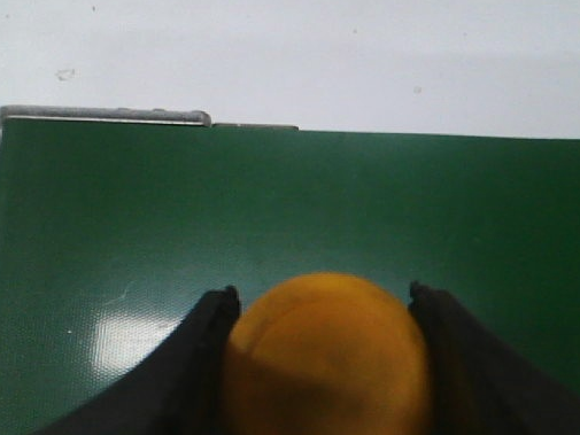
Of point (59, 99) and point (98, 245), the one farther from the camera is point (59, 99).
Between point (567, 96) and point (572, 305), the one more in the foreground is point (572, 305).
By my estimate, point (539, 274) is twenty centimetres from the camera.
Of point (515, 285) and point (273, 414), the camera is closer to point (273, 414).
